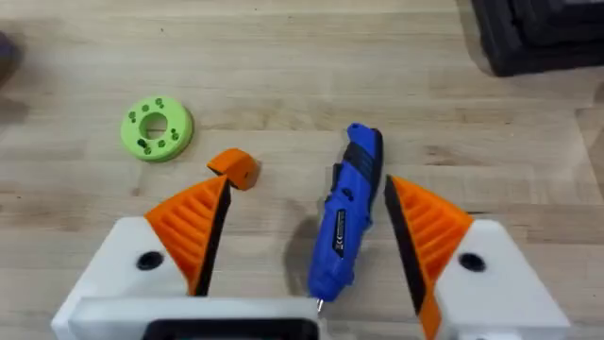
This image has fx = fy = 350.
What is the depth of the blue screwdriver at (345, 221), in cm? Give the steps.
Real span: about 20.0 cm
Endpoints: (327, 300), (368, 127)
Span in the image = sqrt((368 - 327)^2 + (300 - 127)^2) = 178 px
Distance from the camera = focal length * real span / span in the image = 350 * 20.0 / 178 = 39.3 cm
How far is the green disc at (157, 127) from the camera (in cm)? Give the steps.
Real span: about 8.7 cm
Endpoints: (132, 153), (180, 105)
Span in the image = sqrt((180 - 132)^2 + (153 - 105)^2) = 68 px
Distance from the camera = focal length * real span / span in the image = 350 * 8.7 / 68 = 44.8 cm
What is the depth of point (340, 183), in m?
0.395
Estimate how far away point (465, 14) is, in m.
0.491
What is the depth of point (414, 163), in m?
0.433
